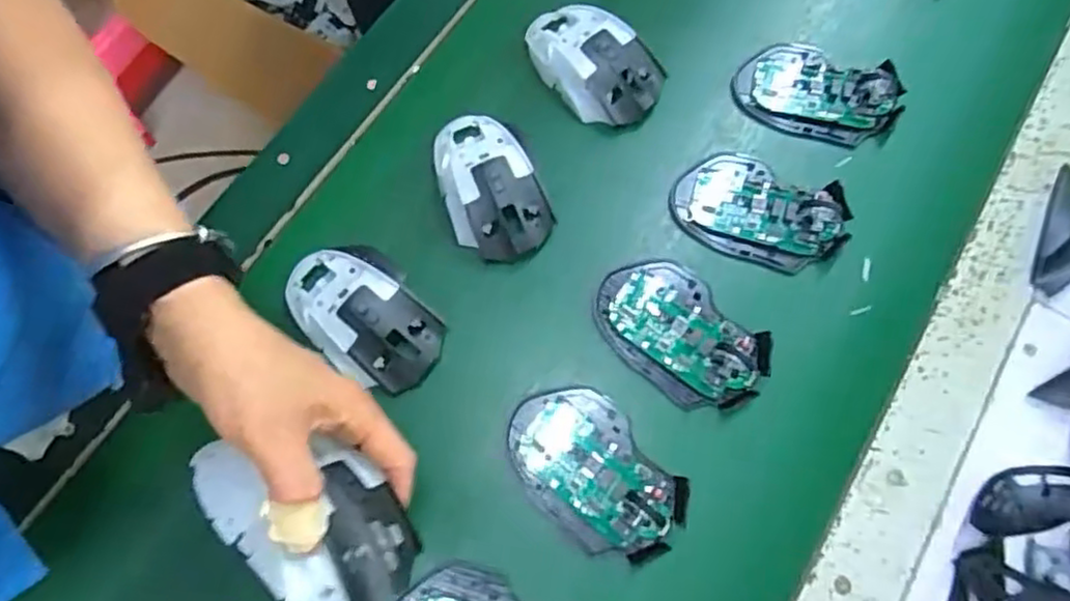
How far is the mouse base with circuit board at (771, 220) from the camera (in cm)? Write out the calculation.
Edges: (671, 189), (851, 238)
True size ≈ 12.7 cm
Apparent size = √((851 - 671)² + (238 - 189)²) = 187 px
Focal length ≈ 710 px
Distance from the camera = focal length · true size / apparent size = 710 · 12.7 / 187 = 48.2 cm
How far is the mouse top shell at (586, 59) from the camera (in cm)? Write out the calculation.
Edges: (541, 14), (644, 120)
True size ≈ 10.9 cm
Apparent size = √((644 - 541)² + (120 - 14)²) = 148 px
Distance from the camera = focal length · true size / apparent size = 710 · 10.9 / 148 = 52.3 cm
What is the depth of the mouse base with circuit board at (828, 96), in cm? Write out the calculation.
Edges: (731, 79), (903, 110)
True size ≈ 12.7 cm
Apparent size = √((903 - 731)² + (110 - 79)²) = 175 px
Distance from the camera = focal length · true size / apparent size = 710 · 12.7 / 175 = 51.5 cm
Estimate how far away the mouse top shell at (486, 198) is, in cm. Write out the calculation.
Edges: (463, 115), (517, 262)
True size ≈ 10.8 cm
Apparent size = √((517 - 463)² + (262 - 115)²) = 157 px
Distance from the camera = focal length · true size / apparent size = 710 · 10.8 / 157 = 48.8 cm
